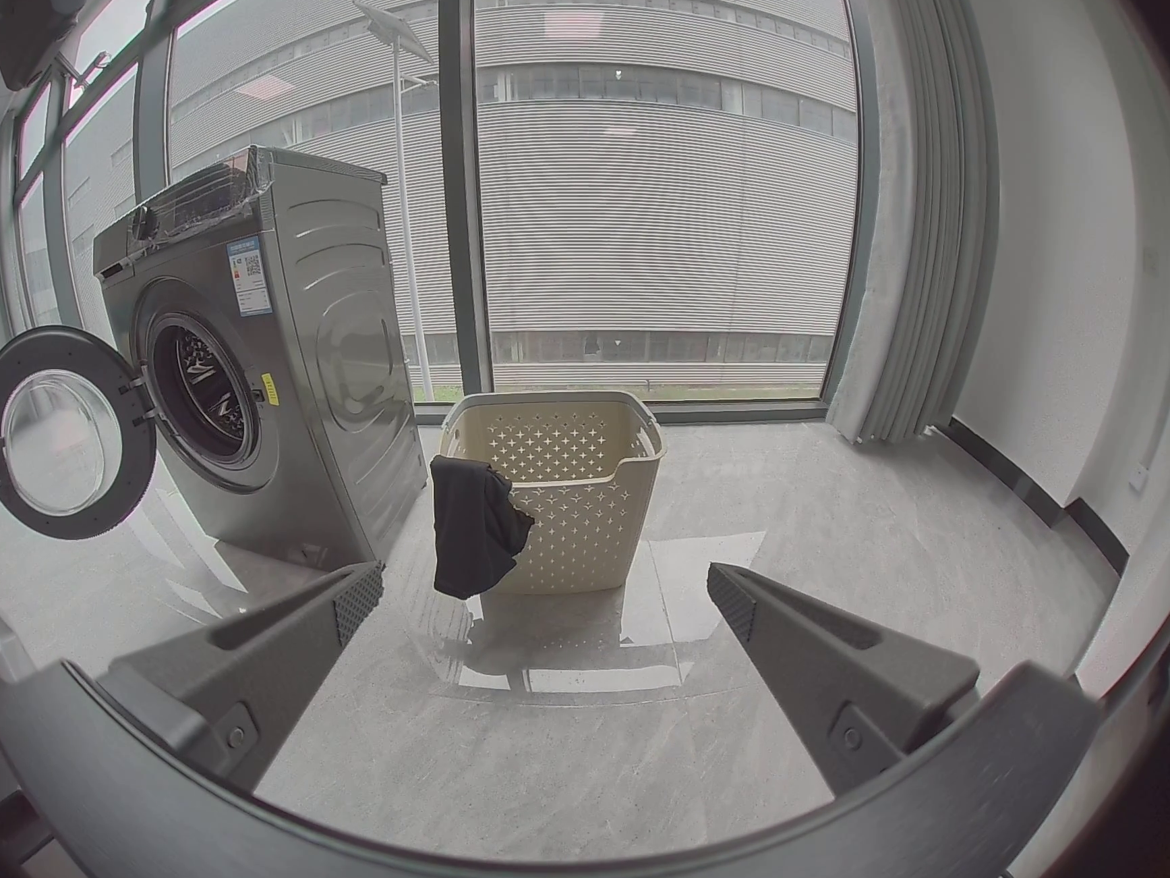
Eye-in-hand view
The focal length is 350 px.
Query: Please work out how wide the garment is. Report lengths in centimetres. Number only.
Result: 15.5
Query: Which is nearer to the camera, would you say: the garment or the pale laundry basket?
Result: garment
